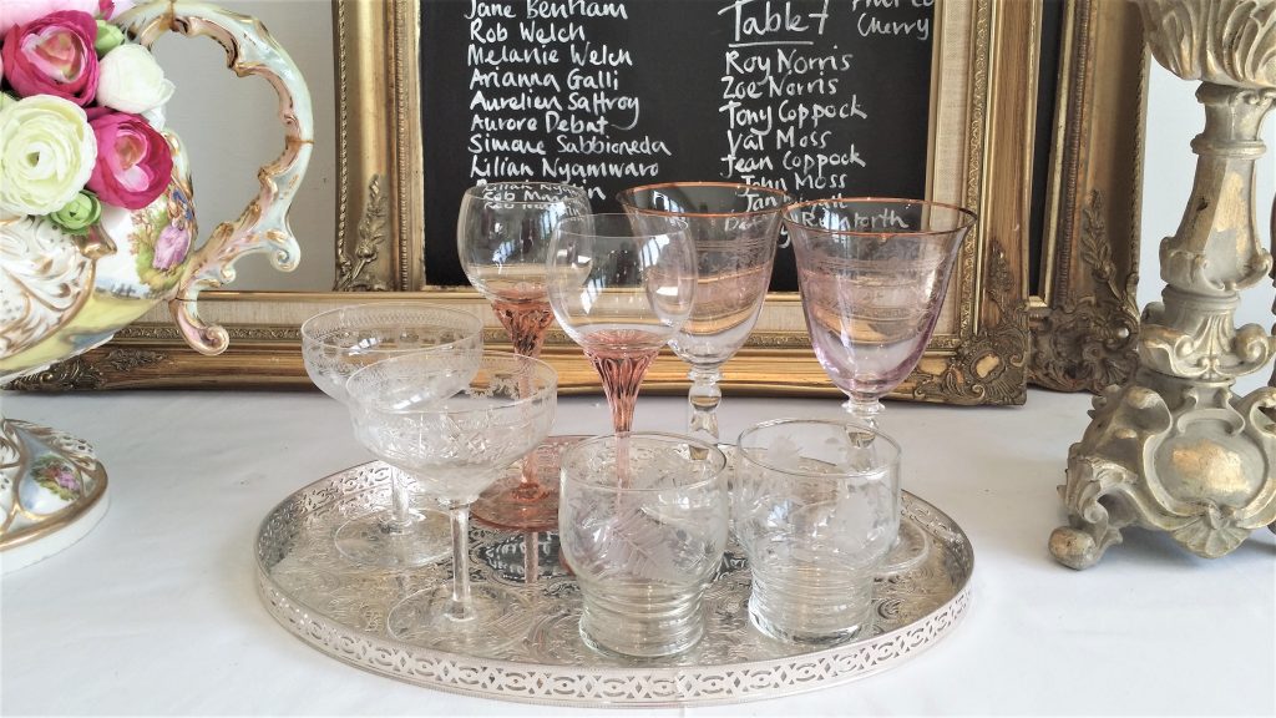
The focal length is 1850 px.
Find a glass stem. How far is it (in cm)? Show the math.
Position in the image: (526, 345)
Edges: (523, 304), (528, 501)
Size in pixels = √((528 - 523)² + (501 - 304)²) = 197 px
Actual size ≈ 10.5 cm
Depth = focal length × actual size / size in pixels = 1850 × 10.5 / 197 = 98.6 cm
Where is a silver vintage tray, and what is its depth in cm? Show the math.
Position in the image: (552, 592)
Edges: (262, 586), (946, 632)
Size in pixels = √((946 - 262)² + (632 - 586)²) = 686 px
Actual size ≈ 31.5 cm
Depth = focal length × actual size / size in pixels = 1850 × 31.5 / 686 = 84.9 cm
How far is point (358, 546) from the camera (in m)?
0.934
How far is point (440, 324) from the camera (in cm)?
101.3
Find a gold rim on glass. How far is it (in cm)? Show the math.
Position in the image: (671, 185)
Edges: (617, 198), (793, 200)
Size in pixels = √((793 - 617)² + (200 - 198)²) = 176 px
Actual size ≈ 9.0 cm
Depth = focal length × actual size / size in pixels = 1850 × 9.0 / 176 = 94.6 cm
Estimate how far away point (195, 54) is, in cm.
127.4
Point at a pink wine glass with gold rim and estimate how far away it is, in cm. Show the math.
Position in the image: (874, 301)
Edges: (869, 198), (890, 571)
Size in pixels = √((890 - 869)² + (571 - 198)²) = 374 px
Actual size ≈ 18.1 cm
Depth = focal length × actual size / size in pixels = 1850 × 18.1 / 374 = 89.5 cm
